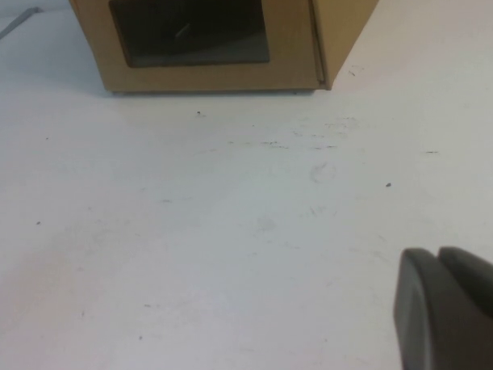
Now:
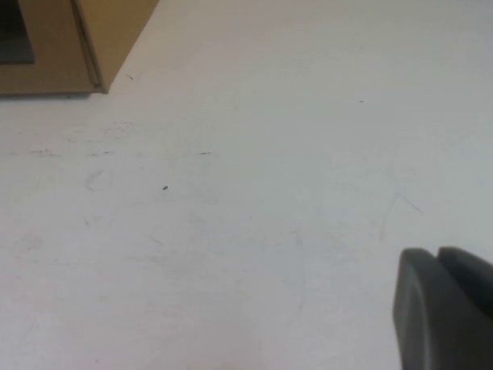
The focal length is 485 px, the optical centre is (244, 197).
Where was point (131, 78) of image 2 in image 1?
[354, 75]
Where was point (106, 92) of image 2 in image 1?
[329, 88]
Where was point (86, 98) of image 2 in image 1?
[310, 94]
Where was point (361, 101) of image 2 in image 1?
out of view
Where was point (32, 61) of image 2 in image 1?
[268, 60]
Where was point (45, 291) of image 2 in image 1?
[278, 269]
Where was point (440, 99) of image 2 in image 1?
out of view
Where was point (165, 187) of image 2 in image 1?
[388, 184]
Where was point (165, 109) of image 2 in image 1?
[387, 106]
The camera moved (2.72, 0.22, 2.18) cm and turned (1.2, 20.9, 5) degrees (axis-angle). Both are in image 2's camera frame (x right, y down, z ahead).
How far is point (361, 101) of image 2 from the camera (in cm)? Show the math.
Same point in image 1: out of view, so can't triangulate
Depth ≈ 42.5 cm
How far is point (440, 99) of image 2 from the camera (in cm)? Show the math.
Same point in image 1: out of view, so can't triangulate
Depth ≈ 41.7 cm
